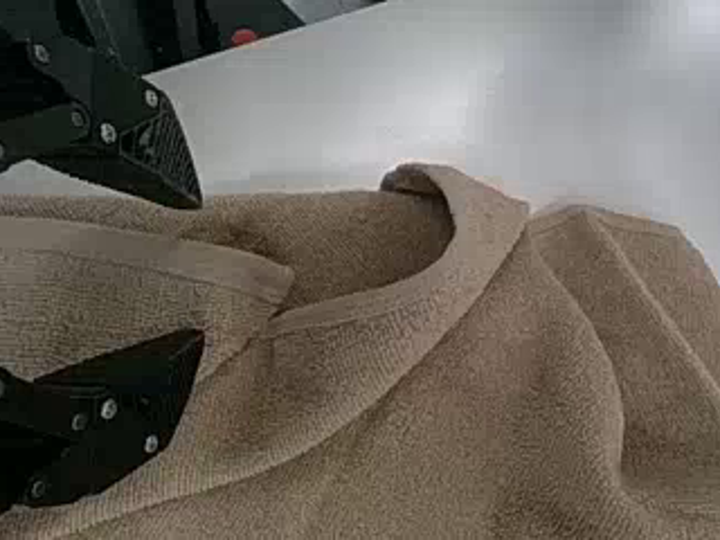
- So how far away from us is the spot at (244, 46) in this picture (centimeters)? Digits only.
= 27.1
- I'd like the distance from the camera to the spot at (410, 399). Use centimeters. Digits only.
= 23.1
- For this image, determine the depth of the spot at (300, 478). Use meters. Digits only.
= 0.213
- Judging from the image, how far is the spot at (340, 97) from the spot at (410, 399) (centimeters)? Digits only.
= 16.7
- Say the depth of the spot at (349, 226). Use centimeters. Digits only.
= 22.8
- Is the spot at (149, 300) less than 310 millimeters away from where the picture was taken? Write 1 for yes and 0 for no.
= 1
